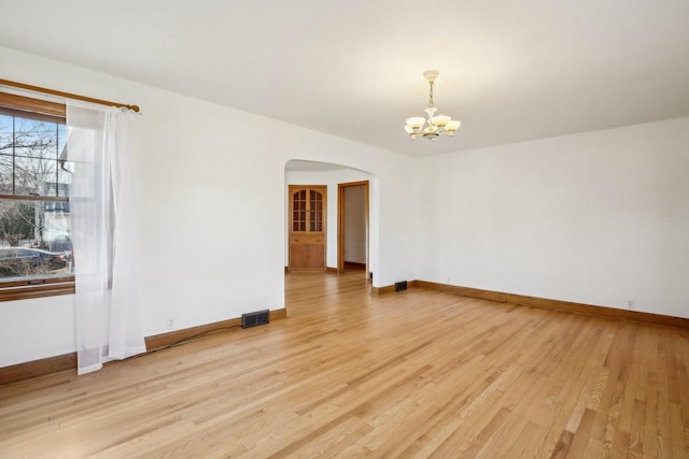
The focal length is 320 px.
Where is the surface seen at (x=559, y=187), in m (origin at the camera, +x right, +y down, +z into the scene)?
(3.43, -0.67, 5.14)

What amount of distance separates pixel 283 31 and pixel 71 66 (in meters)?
2.12

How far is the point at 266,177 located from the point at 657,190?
534cm

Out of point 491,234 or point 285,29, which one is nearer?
point 285,29

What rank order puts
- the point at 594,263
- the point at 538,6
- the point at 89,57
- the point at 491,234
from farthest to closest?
the point at 491,234
the point at 594,263
the point at 89,57
the point at 538,6

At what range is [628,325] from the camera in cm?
439

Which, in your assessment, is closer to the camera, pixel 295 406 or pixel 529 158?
pixel 295 406

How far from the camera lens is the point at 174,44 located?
2.59m

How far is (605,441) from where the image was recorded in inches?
79.2

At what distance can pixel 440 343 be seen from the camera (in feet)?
11.9

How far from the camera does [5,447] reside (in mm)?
1916

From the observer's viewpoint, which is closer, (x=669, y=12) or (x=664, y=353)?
(x=669, y=12)

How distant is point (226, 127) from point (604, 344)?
512 centimetres

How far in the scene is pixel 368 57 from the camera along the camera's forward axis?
108 inches

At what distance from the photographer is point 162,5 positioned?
212 cm

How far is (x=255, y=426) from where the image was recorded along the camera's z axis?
6.98 ft

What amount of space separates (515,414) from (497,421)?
0.61 ft

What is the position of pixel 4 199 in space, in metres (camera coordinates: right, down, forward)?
(-2.94, -0.26, 2.78)

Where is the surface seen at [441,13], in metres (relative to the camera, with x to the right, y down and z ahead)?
(0.65, -1.45, 2.16)

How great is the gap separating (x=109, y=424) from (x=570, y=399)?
3338 mm

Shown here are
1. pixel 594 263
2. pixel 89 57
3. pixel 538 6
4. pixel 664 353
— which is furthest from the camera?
pixel 594 263

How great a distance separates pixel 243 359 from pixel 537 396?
260 centimetres

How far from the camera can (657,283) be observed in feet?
14.4
